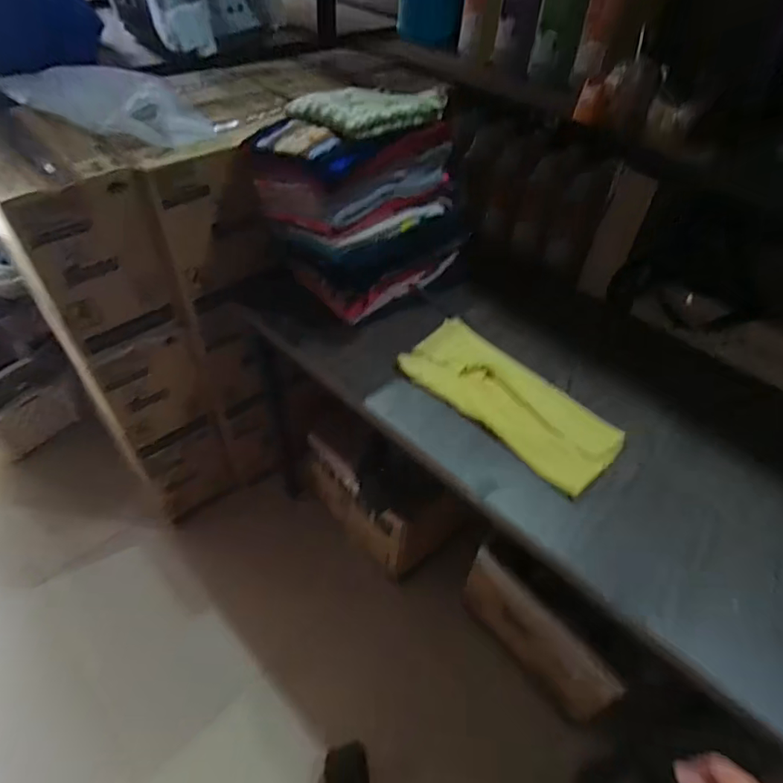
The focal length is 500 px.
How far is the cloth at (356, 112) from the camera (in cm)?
92.1
